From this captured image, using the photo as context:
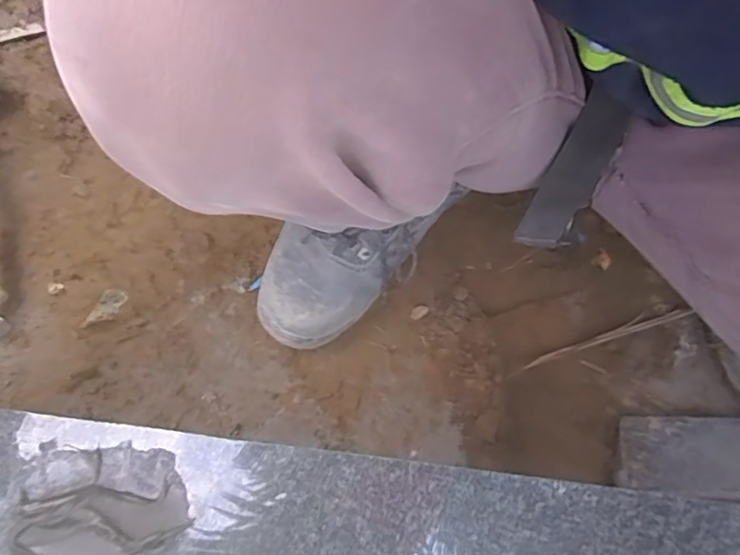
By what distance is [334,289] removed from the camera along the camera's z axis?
0.496 metres

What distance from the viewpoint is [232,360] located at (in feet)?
1.776

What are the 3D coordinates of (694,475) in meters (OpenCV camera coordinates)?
(0.284, 0.173, 0.482)

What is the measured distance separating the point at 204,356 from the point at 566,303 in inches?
14.46

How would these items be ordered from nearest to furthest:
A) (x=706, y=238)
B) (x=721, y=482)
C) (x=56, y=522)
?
(x=706, y=238)
(x=56, y=522)
(x=721, y=482)

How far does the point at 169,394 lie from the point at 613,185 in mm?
420

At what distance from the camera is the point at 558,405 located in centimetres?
52.9

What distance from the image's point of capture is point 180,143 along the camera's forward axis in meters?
0.147

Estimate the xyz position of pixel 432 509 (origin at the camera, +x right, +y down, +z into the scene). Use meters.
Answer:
(0.044, 0.164, 0.390)

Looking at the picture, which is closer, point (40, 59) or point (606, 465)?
point (606, 465)

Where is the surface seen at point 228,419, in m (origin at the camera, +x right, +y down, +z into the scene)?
(-0.130, 0.130, 0.508)

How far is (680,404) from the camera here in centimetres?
54.6

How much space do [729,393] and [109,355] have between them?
617 mm

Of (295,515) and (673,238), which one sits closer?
(673,238)

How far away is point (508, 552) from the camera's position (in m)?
0.377

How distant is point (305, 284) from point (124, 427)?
0.185 metres

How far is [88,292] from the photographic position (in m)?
0.579

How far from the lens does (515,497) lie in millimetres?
395

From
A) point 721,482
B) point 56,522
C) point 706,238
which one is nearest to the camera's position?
point 706,238

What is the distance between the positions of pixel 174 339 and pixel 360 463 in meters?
0.243

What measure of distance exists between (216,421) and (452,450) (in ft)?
0.714

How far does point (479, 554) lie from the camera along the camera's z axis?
1.229ft

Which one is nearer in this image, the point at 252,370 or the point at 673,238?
the point at 673,238
